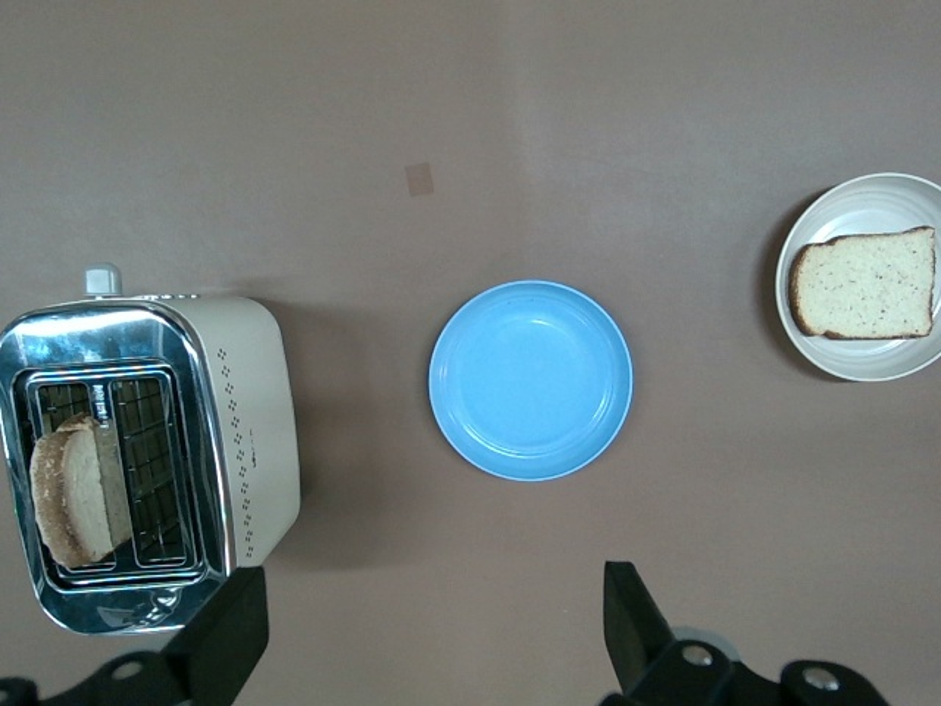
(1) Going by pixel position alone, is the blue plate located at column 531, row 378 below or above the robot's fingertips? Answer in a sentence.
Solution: In the photo, the blue plate located at column 531, row 378 is above the robot's fingertips.
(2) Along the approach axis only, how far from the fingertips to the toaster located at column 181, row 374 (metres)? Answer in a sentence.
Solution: Measured along the approach axis, the fingertips are short of the toaster located at column 181, row 374 by 0.238 m.
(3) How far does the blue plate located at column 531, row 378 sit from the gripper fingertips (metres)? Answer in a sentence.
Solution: The separation between the fingertips and the blue plate located at column 531, row 378 measures 0.416 m.
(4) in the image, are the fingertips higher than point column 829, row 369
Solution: No.
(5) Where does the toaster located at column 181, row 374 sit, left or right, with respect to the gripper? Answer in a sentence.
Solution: Measured against the claw, the toaster located at column 181, row 374 lies left.
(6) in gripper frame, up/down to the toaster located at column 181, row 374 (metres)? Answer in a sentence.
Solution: For the arm to point straight at the toaster located at column 181, row 374, its up/down shift in the gripper's own frame is 0.031 m up.
